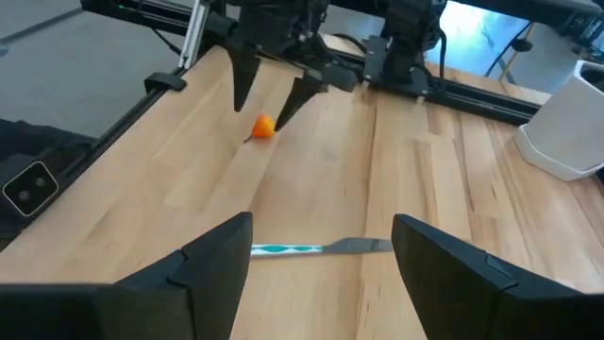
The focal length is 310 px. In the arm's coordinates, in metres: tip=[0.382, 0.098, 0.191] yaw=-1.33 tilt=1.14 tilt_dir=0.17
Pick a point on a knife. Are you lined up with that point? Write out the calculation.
Knife: pixel (351, 245)
Where the gripper would land, going straight down: below the image
Offset right in the image ≈ 0.079 m
Offset up in the image ≈ 0.121 m
Image right, in the arm's axes = (cos(yaw), sin(yaw)) = (cos(-1.33), sin(-1.33)) = (0.238, -0.971)
Image up, in the arm's axes = (-sin(yaw), cos(yaw)) = (0.971, 0.238)
Move = offset right · image right + offset up · image up = 0.079 · (0.238, -0.971) + 0.121 · (0.971, 0.238) = (0.136, -0.048) m
Goal = tip + move = (0.382, 0.098) + (0.136, -0.048) = (0.518, 0.050) m
Length of the move = √(0.136² + (-0.048)²) = 0.144 m
Lined up (within 0.02 m)? 0.144 ≥ 0.02, so no
